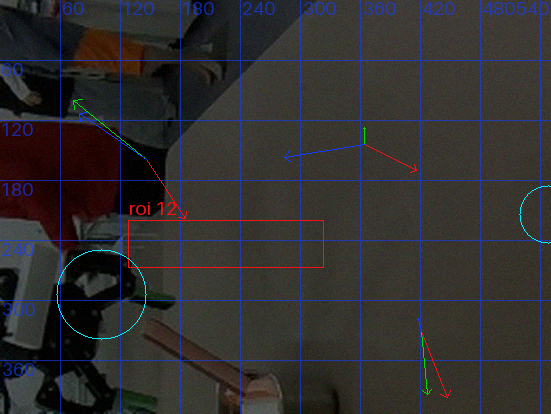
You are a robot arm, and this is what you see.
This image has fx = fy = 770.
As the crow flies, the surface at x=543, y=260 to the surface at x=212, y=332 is 636 mm.
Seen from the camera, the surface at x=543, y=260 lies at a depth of 413 mm.
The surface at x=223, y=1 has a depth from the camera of 3963 mm.
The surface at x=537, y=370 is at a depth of 409 mm.
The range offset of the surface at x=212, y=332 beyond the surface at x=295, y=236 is 243 mm.
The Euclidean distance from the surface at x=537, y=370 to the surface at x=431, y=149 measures 182 mm.
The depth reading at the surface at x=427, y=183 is 535 mm.
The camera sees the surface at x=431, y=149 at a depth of 532 mm.
